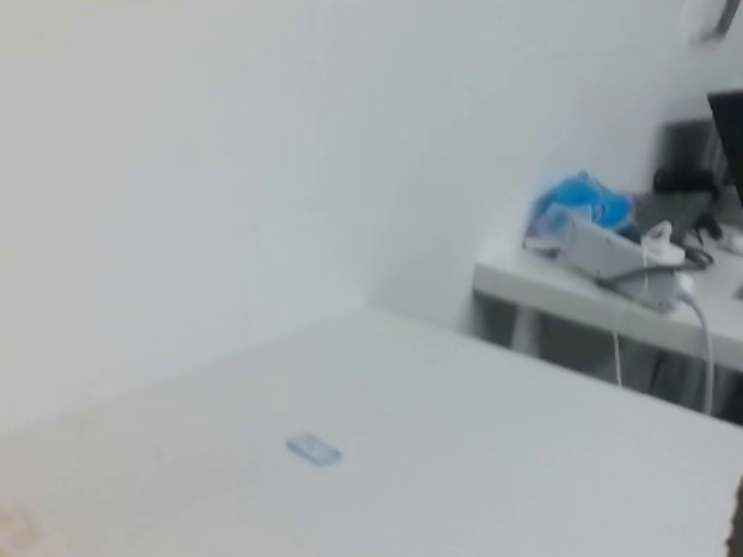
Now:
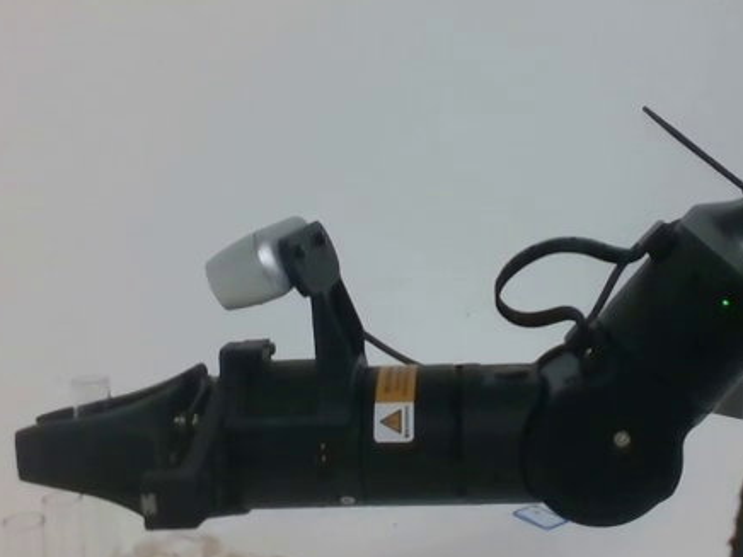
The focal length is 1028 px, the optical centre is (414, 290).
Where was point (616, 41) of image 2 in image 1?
out of view
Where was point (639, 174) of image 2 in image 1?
[446, 93]
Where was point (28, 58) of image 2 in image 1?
out of view
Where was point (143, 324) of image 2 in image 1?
out of view
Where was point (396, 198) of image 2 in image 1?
[190, 94]
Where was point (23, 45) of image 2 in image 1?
out of view
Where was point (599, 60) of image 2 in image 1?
out of view
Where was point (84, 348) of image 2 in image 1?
out of view
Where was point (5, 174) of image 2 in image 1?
out of view
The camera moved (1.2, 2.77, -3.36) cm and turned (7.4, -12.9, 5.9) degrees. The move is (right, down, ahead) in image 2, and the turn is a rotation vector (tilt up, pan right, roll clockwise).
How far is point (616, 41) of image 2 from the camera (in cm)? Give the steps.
In image 1: out of view, so can't triangulate
Depth by eye ≈ 68.6 cm
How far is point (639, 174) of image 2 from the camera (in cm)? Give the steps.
In image 1: (446, 93)
Lens distortion: small
With the camera's turn undone = (446, 93) rotated by (-7.4, 12.9, -5.9) degrees = (667, 210)
Parallax in y = 210 − 174 = 36 px
Pixels from centre = 210 − 290 = -80 px
Depth = (focal length × move down − pixels from centre × move ahead) ÷ parallax = (1028 × 2.77 − (-80) × (-3.36)) ÷ 36 = (2847.56 − 268.8) ÷ 36 = 2578.76 ÷ 36 = 71.6 cm
